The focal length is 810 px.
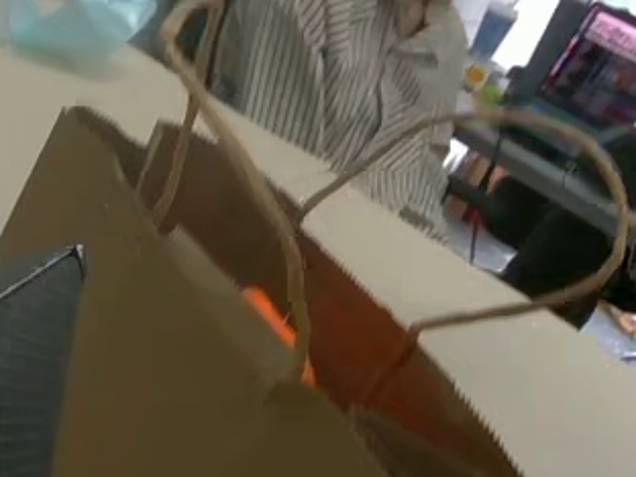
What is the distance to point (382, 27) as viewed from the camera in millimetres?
1069

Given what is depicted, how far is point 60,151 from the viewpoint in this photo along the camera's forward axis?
247 millimetres

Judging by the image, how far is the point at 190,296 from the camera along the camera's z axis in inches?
7.63

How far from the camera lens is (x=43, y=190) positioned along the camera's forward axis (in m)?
0.25

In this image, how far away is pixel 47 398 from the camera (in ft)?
0.28

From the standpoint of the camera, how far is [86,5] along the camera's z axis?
0.78 meters
